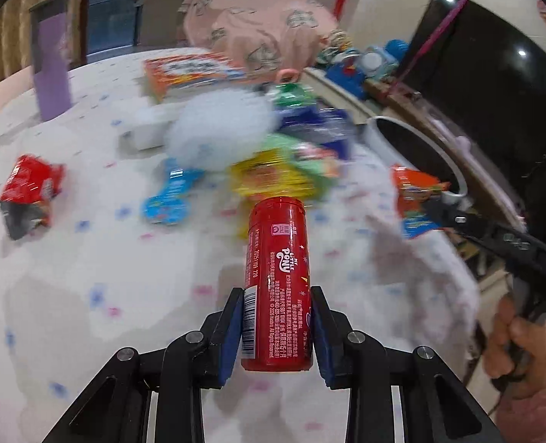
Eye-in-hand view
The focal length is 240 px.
- Determine whether the red tube @ <277, 281> is located at a distance greater than 0.2 m from the camera.
(A) Yes
(B) No
- B
- By what amount is the surface at <215, 184> deeper than the surface at <164, 278>?
(A) 0.12 m
(B) 0.06 m
- B
- how far between the red tube @ <277, 281> and the surface at <215, 184>
(A) 0.13 m
(B) 0.07 m
(C) 0.04 m
(D) 0.22 m
- A
- How far away does the surface at <440, 341> sit from the point where this was shot?
(A) 0.49 m
(B) 0.23 m
(C) 0.33 m
(D) 0.16 m
- D
- Is the surface at <180, 160> nearer the camera than the surface at <432, 95>, or is it the reverse?
(A) the surface at <180, 160>
(B) the surface at <432, 95>
- A
- how far is the surface at <440, 341> from the surface at <378, 274> in real life
(A) 0.04 m
(B) 0.10 m
- B
